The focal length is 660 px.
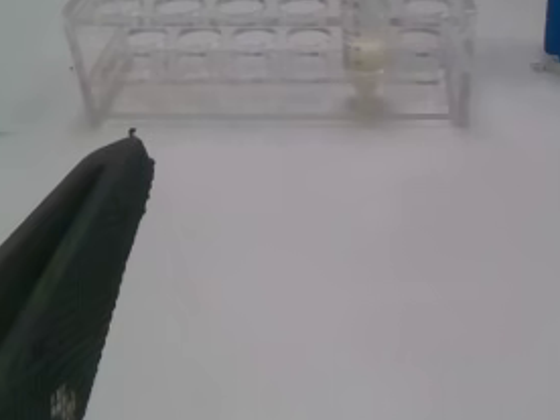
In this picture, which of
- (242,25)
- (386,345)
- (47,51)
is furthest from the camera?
(47,51)

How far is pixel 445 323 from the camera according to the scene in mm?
286

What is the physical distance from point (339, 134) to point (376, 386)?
0.180 m

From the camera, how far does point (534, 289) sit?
296 millimetres

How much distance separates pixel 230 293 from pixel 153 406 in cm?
6.4

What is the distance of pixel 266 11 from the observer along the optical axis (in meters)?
0.400

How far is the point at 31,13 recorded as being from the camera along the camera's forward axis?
563 mm

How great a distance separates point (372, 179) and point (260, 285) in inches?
3.80

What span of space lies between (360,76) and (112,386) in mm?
225

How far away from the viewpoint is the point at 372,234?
1.093 ft

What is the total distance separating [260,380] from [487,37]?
34.0 cm

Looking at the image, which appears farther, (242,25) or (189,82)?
(189,82)

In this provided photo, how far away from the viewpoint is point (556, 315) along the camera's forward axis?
11.18 inches

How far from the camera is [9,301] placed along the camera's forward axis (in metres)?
0.093

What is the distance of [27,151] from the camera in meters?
0.411

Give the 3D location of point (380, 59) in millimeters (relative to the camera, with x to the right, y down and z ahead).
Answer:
(61, -90, 389)

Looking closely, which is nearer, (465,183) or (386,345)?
(386,345)

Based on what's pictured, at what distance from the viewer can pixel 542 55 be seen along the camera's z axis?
0.460 metres

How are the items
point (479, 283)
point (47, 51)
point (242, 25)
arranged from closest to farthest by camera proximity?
1. point (479, 283)
2. point (242, 25)
3. point (47, 51)

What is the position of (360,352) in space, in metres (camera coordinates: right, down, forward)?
(0.035, 0.060, 0.279)

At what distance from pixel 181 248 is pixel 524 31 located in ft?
1.077

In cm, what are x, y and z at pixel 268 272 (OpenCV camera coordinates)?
(-0.4, 3.0, 31.8)

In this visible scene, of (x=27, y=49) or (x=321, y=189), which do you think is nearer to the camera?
(x=321, y=189)
